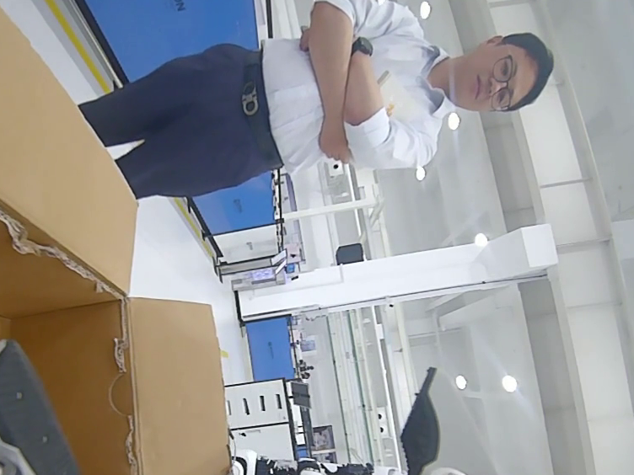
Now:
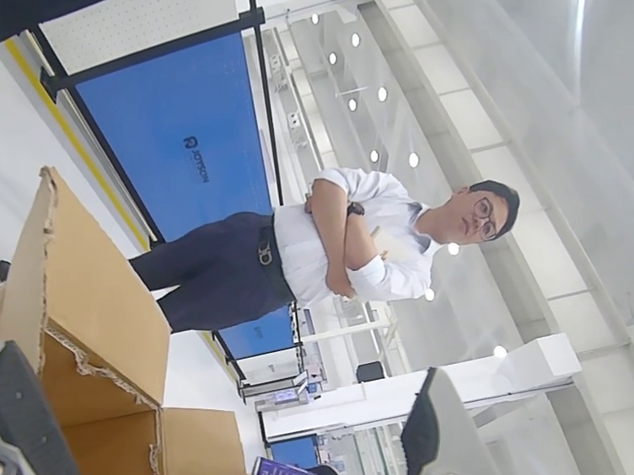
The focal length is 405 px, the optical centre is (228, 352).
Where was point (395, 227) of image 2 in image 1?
[406, 76]
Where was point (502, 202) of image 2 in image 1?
[530, 63]
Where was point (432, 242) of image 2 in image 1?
[445, 101]
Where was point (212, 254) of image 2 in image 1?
[185, 98]
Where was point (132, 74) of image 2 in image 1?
out of view
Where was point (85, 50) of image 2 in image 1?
out of view
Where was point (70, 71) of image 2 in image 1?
out of view
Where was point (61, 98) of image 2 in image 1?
out of view
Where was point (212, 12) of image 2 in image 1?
out of view
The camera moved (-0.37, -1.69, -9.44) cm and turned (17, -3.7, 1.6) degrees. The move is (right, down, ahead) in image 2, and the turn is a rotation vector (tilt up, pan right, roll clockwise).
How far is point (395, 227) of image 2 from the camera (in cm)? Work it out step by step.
In image 1: (406, 76)
Lens distortion: too large to triangulate
Depth ≈ 126.0 cm
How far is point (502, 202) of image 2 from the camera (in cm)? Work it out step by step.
In image 1: (530, 63)
Lens distortion: too large to triangulate
Depth ≈ 111.6 cm
